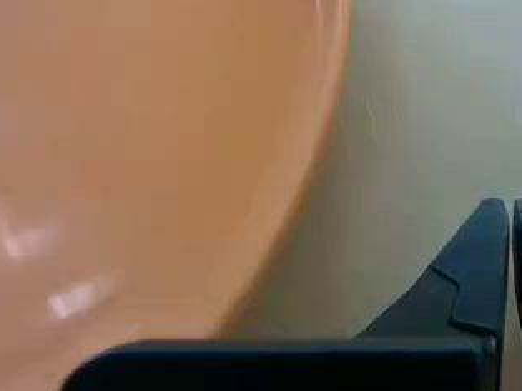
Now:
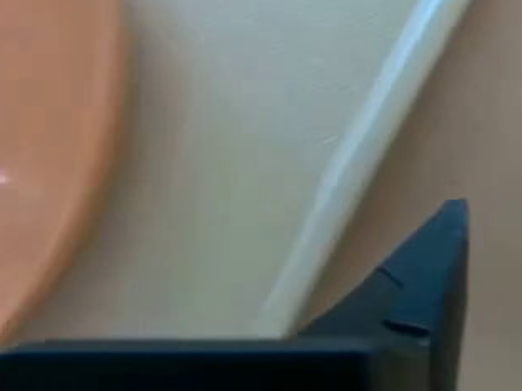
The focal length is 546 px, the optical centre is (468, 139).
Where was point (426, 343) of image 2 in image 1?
on the gripper
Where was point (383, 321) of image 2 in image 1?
on the gripper
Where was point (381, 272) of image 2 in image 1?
on the gripper
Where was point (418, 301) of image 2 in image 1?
on the gripper
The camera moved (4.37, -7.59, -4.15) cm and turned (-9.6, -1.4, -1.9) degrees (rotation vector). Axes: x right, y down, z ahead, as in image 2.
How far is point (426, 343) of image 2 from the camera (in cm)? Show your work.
Same point in image 1: it moves with the camera, so can't triangulate
Estimated depth ≈ 5.7 cm
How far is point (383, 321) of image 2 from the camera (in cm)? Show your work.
Same point in image 1: it moves with the camera, so can't triangulate
Estimated depth ≈ 6.1 cm
